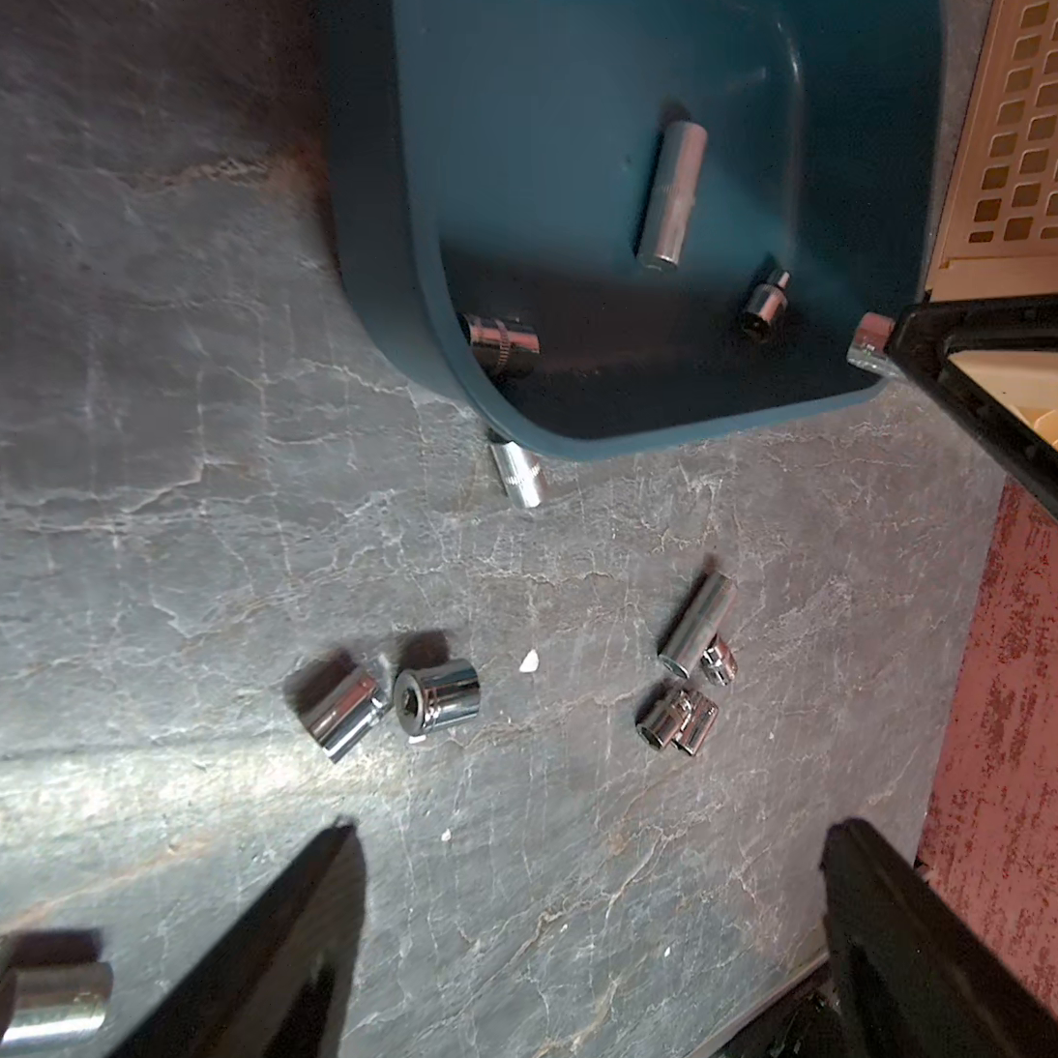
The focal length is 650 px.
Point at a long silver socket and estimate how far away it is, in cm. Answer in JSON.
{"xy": [681, 145], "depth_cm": 23.8}
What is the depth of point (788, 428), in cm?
35.7
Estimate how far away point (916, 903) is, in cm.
7.6
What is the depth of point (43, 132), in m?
0.131
